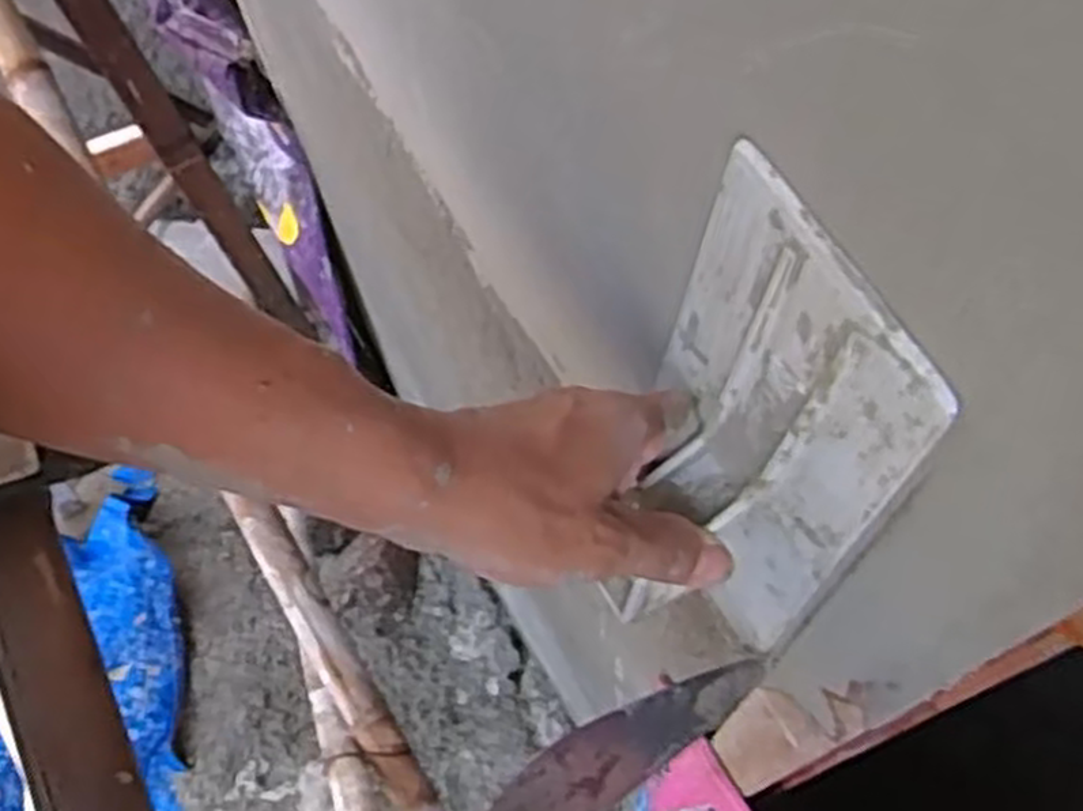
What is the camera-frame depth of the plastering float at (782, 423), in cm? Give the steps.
Edge pixels: (742, 139), (782, 649)
Actual span across the line of sight ≈ 17.9 cm
Span in pixels = √((782 − 742)² + (649 − 139)²) = 512 px
Focal length ≈ 1050 px
Distance from the camera = focal length × actual span ÷ span in pixels = 1050 × 17.9 ÷ 512 = 36.7 cm
